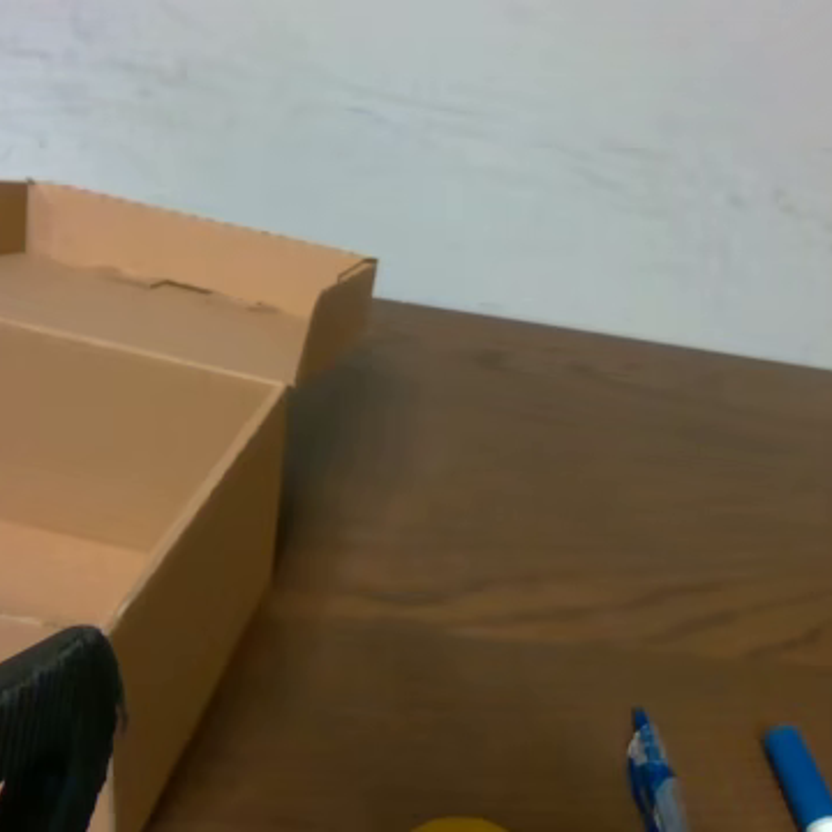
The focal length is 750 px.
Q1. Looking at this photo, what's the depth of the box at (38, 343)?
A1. 0.286 meters.

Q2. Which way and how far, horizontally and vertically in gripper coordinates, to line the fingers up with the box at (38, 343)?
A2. Left 0.170 meters / down 0.024 meters.

